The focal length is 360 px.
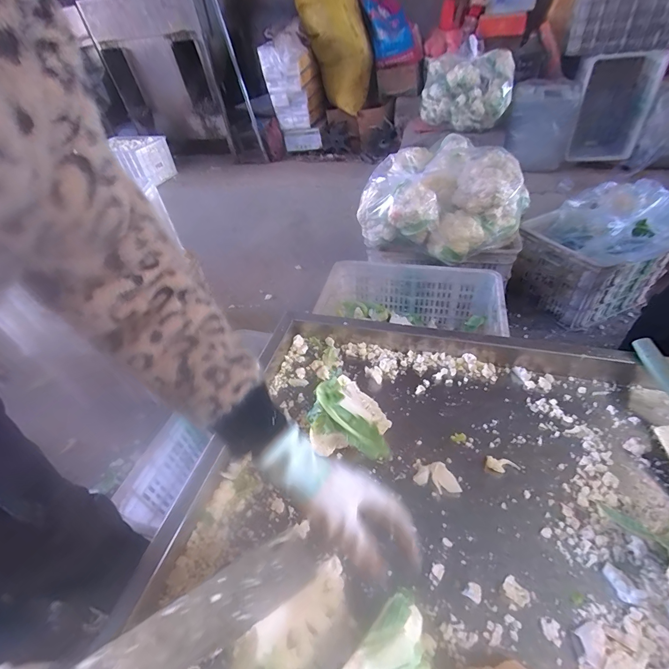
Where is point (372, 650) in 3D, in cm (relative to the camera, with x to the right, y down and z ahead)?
(3.4, 27.7, 31.5)

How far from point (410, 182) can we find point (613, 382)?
0.760m

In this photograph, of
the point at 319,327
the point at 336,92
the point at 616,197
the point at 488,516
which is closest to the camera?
the point at 488,516

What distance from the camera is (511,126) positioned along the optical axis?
1.593 meters

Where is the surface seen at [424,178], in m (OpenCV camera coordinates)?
(0.268, -0.466, 1.068)

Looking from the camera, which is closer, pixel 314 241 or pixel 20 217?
pixel 20 217

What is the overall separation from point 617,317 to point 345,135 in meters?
1.737

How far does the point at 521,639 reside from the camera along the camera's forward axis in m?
0.385

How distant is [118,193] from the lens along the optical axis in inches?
9.85

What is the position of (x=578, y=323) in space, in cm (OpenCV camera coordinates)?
(77.0, -3.5, 113.1)

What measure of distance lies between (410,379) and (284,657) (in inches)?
16.78

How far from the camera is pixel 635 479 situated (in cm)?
48.3

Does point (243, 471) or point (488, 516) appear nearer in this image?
point (488, 516)

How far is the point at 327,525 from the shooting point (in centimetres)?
31.3

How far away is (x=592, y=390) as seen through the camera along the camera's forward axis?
58.3cm

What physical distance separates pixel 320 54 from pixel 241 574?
93.20 inches

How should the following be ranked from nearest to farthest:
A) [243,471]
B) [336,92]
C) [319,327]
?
[243,471], [319,327], [336,92]

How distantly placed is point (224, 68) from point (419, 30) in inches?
43.08

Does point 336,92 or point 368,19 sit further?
point 336,92

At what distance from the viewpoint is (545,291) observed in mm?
1162

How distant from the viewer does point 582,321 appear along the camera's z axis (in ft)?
3.695

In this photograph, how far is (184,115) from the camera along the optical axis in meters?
2.181

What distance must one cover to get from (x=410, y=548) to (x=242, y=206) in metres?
2.208
